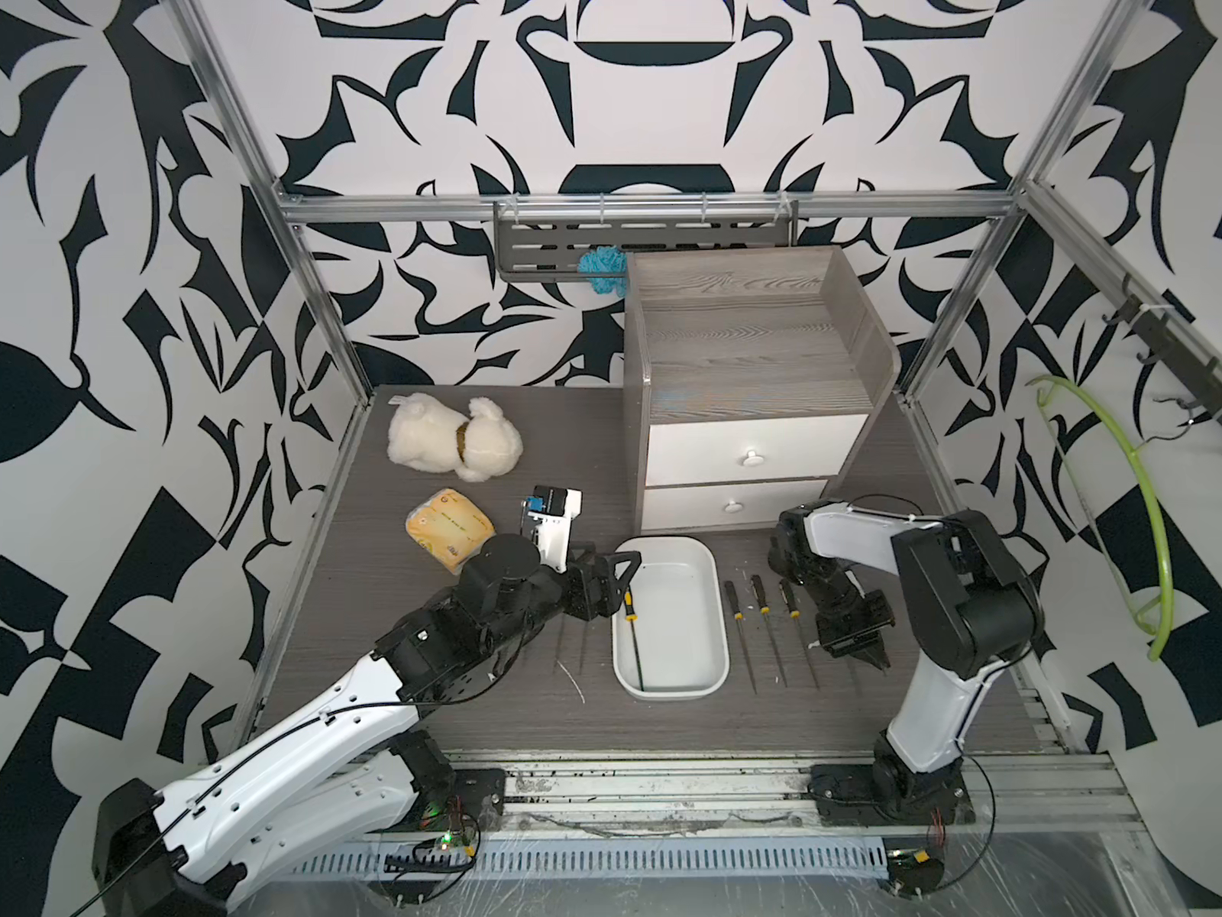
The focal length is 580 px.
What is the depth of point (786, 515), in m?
0.756
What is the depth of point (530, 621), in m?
0.589
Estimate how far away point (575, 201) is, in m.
0.949
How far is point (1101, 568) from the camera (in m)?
0.742
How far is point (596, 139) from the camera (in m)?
0.882
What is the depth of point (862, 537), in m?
0.630
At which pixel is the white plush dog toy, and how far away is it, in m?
(425, 435), 0.999 m
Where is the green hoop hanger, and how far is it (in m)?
(1049, 383), 0.855 m
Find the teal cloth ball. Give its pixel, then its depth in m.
(606, 268), 0.921 m
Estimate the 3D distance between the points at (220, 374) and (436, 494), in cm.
36.3
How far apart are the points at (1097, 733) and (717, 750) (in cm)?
53.6
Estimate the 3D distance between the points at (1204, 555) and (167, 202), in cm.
131.3
